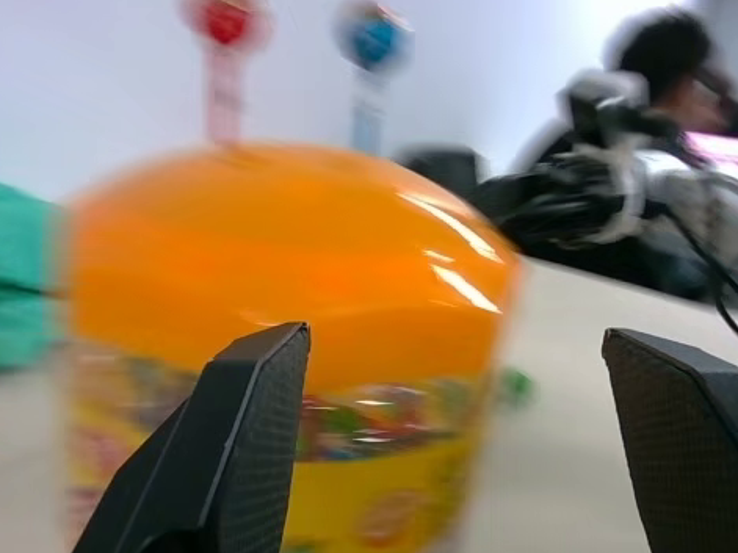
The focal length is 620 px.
Which is nearest the camera out of the spot at pixel <629, 104> and the spot at pixel <287, 412>?
the spot at pixel <287, 412>

the camera and the spot at pixel <599, 121> more than 900 millimetres apart? Return a boolean.
false

Does the camera see the spot at pixel <137, 419> from a shorter distance than the spot at pixel <251, 370>? Return a boolean.
false

Compute the norm of the vector from the spot at pixel <629, 104> to the spot at pixel <237, 426>. Answer in millimeters. Write numbers in words.
four hundred two millimetres

Compare the depth of the spot at pixel <434, 287> and the spot at pixel <237, 426>. Which is farther?
the spot at pixel <434, 287>

